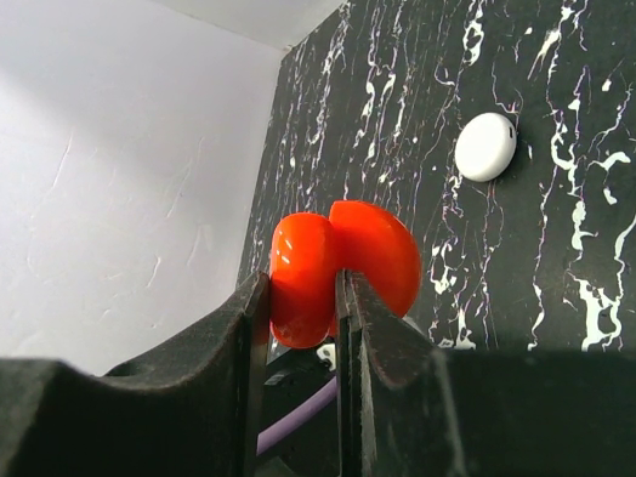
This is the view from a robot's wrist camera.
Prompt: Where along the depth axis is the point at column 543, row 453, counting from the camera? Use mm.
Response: around 30 mm

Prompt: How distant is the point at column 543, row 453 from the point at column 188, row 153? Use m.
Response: around 0.893 m

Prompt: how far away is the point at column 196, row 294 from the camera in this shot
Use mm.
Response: around 879 mm

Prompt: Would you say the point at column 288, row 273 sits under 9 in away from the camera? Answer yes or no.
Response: yes

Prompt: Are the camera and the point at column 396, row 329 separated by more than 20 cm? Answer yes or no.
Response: no

